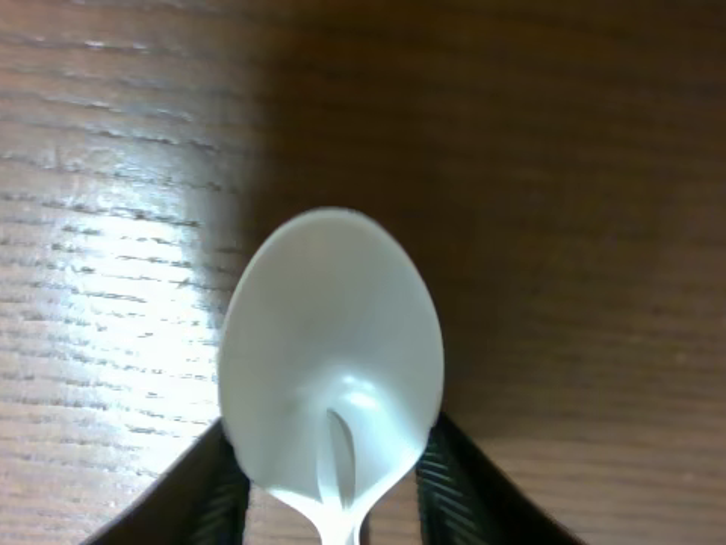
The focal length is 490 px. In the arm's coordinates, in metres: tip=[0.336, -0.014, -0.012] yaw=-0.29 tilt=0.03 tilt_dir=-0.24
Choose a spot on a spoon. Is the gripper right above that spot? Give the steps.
Spoon: at (330, 356)
Spot straight below the gripper: (321, 450)
Error right in the picture ≈ 0.002 m
Error up in the picture ≈ 0.026 m
Picture right, in the arm's axes = (cos(yaw), sin(yaw)) = (cos(-0.29), sin(-0.29)) = (0.958, -0.286)
Picture up, in the arm's axes = (-sin(yaw), cos(yaw)) = (0.286, 0.958)
Move = error right × picture right + error up × picture up = 0.002 × (0.958, -0.286) + 0.026 × (0.286, 0.958) = (0.009, 0.024) m
Goal = tip + move = (0.336, -0.014) + (0.009, 0.024) = (0.345, 0.010) m
Length of the move = √(0.009² + 0.024²) = 0.026 m
Lined up (within 0.02 m)? 0.026 ≥ 0.02, so no
